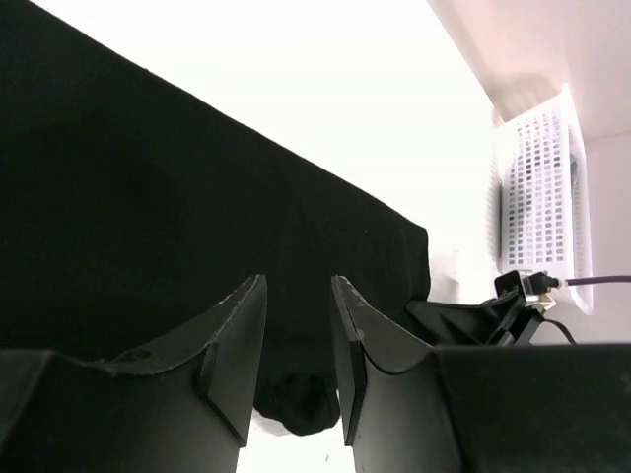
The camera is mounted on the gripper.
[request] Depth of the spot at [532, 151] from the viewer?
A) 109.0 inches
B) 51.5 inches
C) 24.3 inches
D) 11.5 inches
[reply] C
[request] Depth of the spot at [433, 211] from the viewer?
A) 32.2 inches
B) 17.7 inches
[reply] B
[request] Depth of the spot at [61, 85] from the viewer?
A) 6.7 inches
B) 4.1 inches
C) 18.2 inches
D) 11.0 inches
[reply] A
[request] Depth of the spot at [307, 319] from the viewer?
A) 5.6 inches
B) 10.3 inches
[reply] B
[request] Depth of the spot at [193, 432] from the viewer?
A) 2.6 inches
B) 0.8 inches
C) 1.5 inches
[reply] A
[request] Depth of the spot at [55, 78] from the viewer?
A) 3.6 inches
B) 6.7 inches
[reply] B
